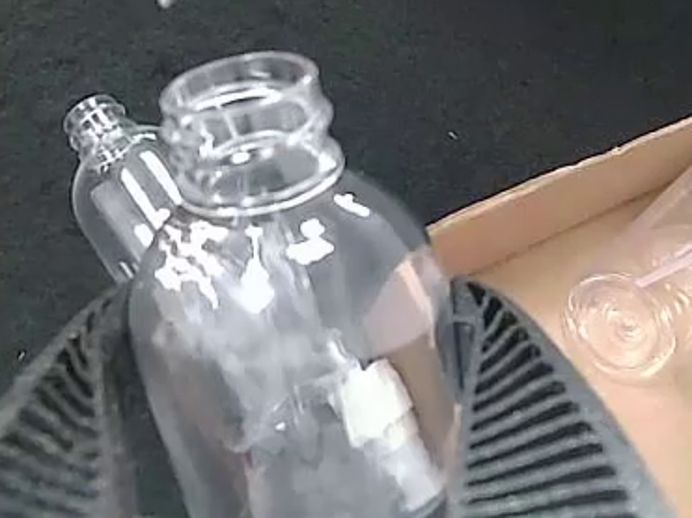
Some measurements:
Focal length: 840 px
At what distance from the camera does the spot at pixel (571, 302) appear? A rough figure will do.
0.28 m
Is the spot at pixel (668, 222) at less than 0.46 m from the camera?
Yes
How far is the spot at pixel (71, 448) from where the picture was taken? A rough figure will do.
0.11 m
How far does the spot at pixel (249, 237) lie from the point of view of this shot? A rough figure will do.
0.12 m
